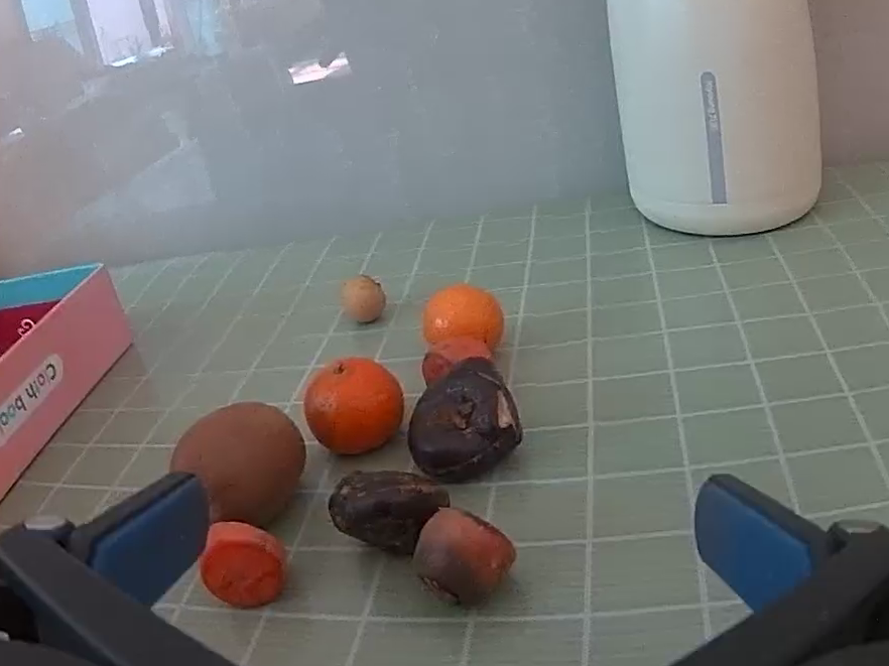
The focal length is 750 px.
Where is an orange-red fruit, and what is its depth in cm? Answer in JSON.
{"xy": [351, 403], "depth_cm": 30.2}
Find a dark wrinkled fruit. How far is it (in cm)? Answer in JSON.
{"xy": [384, 508], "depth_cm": 24.1}
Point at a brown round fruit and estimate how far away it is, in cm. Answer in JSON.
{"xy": [245, 448], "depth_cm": 27.1}
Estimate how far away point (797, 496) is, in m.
0.238
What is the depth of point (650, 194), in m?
0.450
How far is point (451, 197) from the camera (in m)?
0.587
